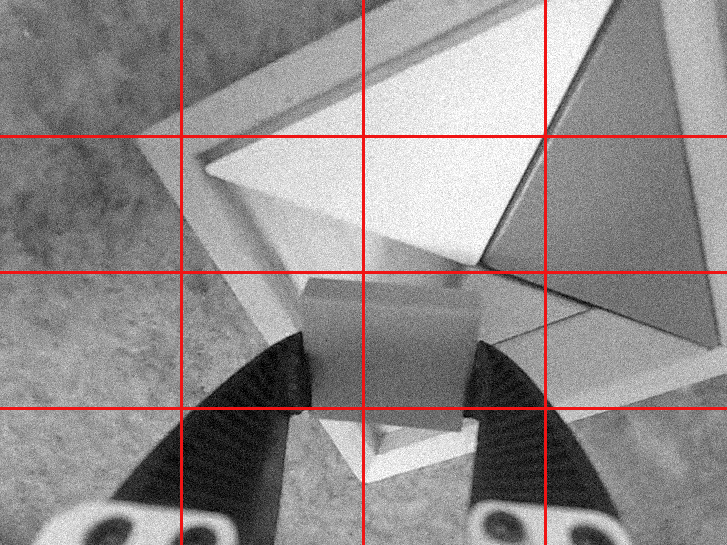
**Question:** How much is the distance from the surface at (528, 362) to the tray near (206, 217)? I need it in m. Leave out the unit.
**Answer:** 0.094

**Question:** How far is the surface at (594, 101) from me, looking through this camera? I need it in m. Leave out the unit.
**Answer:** 0.112

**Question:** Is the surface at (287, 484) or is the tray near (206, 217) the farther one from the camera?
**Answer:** surface at (287, 484)

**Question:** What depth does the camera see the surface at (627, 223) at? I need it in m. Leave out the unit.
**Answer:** 0.125

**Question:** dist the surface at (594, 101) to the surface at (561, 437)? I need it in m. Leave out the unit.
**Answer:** 0.071

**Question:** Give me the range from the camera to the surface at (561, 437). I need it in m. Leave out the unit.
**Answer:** 0.093

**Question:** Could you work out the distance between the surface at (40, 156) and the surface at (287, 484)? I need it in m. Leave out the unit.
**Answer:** 0.126

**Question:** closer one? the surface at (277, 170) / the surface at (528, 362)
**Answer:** surface at (277, 170)

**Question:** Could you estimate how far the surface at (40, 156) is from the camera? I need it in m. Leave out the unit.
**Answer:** 0.128

